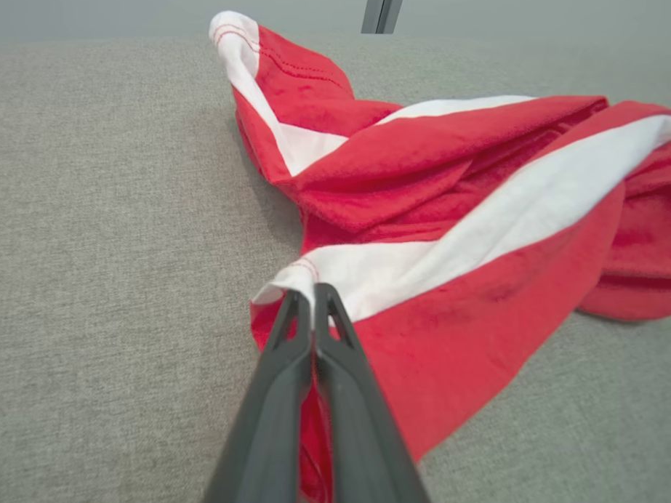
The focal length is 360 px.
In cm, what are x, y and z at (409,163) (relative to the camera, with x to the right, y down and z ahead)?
(3.3, -3.9, 15.8)

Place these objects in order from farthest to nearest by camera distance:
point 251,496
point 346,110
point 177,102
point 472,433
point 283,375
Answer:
point 177,102
point 346,110
point 472,433
point 283,375
point 251,496

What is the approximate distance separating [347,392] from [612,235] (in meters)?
0.16

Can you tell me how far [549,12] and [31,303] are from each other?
2.971 feet

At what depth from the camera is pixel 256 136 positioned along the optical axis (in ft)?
0.50

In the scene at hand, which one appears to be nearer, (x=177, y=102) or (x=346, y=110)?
(x=346, y=110)

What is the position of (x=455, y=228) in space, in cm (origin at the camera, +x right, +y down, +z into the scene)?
(4.6, -0.9, 13.9)

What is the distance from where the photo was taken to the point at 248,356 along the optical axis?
0.463 ft

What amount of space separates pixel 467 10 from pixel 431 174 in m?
0.66

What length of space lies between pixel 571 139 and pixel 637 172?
0.127ft

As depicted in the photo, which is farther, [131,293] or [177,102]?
[177,102]

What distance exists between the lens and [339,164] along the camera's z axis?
0.483 feet

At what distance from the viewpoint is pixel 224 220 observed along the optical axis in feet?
0.58

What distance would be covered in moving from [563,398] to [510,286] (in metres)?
0.07

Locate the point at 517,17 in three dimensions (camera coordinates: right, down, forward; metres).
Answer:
(0.345, -0.445, 0.684)

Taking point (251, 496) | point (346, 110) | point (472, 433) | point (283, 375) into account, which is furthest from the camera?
point (346, 110)

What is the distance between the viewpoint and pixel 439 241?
138 mm

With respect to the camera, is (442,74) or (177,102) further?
(442,74)

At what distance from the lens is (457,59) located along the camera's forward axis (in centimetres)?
34.4

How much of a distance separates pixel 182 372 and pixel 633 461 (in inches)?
7.81

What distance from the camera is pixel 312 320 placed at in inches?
3.49

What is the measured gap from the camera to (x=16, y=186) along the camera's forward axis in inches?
6.73

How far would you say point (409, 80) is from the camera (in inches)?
11.72
